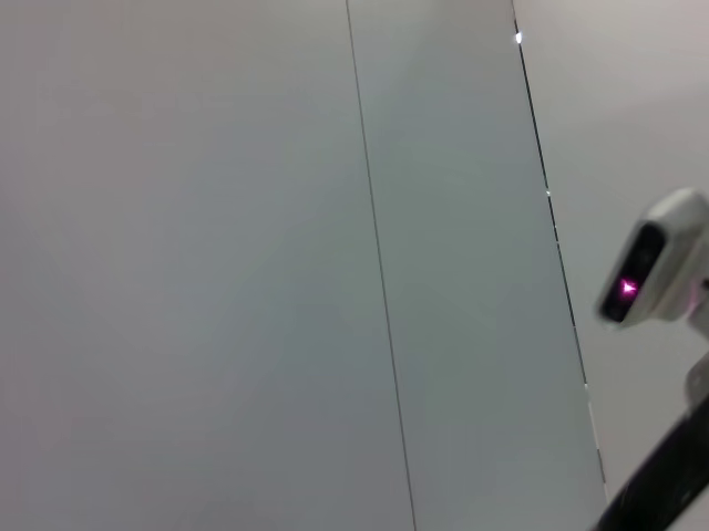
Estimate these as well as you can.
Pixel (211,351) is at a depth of 51cm.
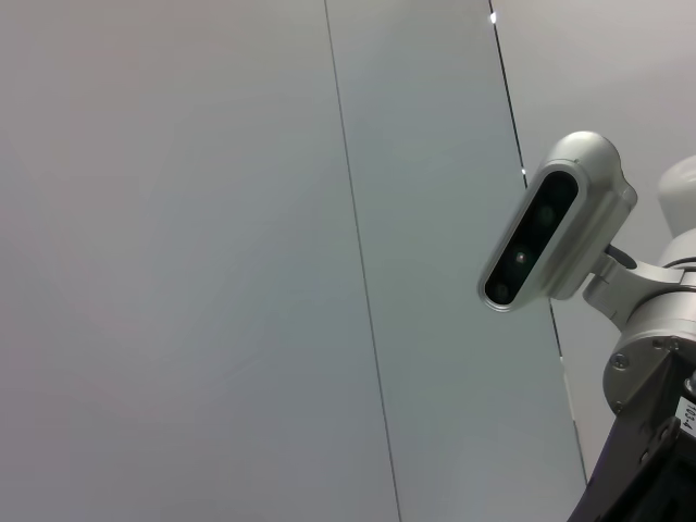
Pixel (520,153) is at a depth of 93cm.
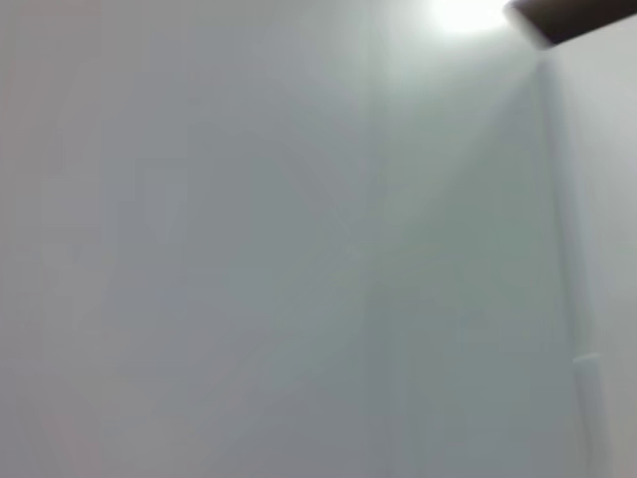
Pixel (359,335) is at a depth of 73cm.
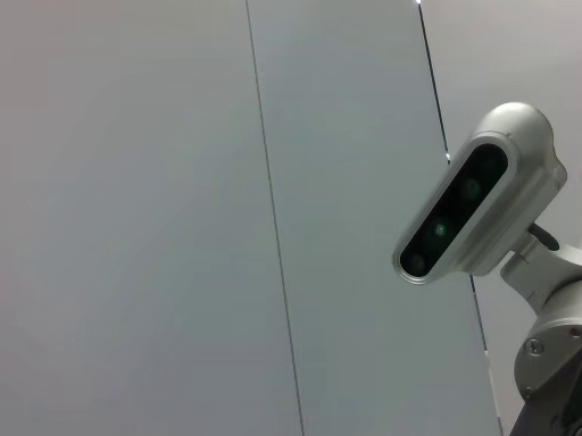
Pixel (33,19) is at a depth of 52cm.
